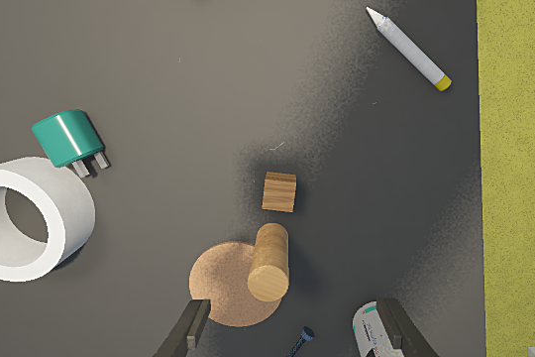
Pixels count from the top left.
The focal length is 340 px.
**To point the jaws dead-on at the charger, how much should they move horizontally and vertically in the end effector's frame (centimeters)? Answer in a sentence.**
I'd say 18.5 centimetres to the left and 3.8 centimetres up.

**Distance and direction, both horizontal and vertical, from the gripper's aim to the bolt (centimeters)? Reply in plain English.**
1.7 centimetres to the right and 16.9 centimetres down to line up with the bolt.

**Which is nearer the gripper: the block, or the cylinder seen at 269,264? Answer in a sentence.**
It's the cylinder that's closer.

